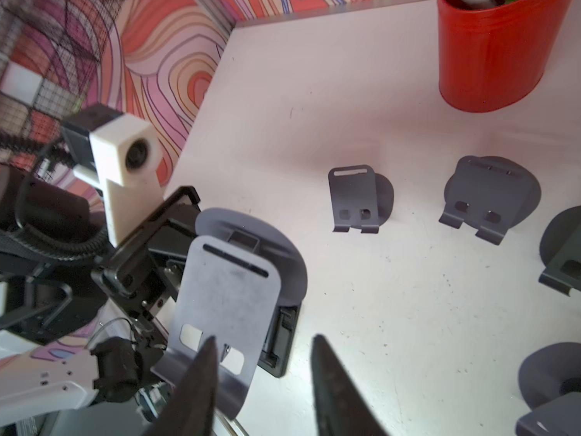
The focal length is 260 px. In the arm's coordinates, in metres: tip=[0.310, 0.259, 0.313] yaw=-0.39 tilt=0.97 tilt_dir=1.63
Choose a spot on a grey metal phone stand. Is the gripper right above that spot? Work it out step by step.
Grey metal phone stand: at (492, 191)
Spot straight below the gripper: (394, 326)
Gap right in the image ≈ 0.120 m
Gap up in the image ≈ 0.122 m
Image right, in the arm's axes = (cos(yaw), sin(yaw)) = (cos(-0.39), sin(-0.39)) = (0.925, -0.380)
Image up, in the arm's axes = (-sin(yaw), cos(yaw)) = (0.380, 0.925)
Move = gap right × image right + gap up × image up = 0.120 × (0.925, -0.380) + 0.122 × (0.380, 0.925) = (0.157, 0.067) m
Target = tip + move = (0.310, 0.259) + (0.157, 0.067) = (0.467, 0.326) m
Length of the move = √(0.157² + 0.067²) = 0.171 m
Lined up (within 0.02 m)? 0.171 ≥ 0.02, so no
